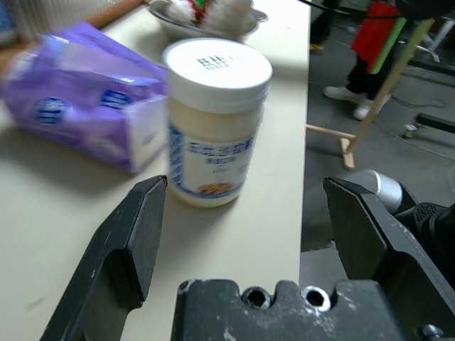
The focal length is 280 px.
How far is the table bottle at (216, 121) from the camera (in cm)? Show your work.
Physical size ≈ 5.1 cm
Edge pixels: (169, 124), (260, 119)
Size in pixels = √((260 - 169)² + (124 - 119)²) = 91 px
Depth = focal length × physical size / size in pixels = 280 × 5.1 / 91 = 15.7 cm
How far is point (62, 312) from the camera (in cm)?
5.7
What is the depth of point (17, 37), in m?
0.265
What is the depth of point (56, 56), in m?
0.190
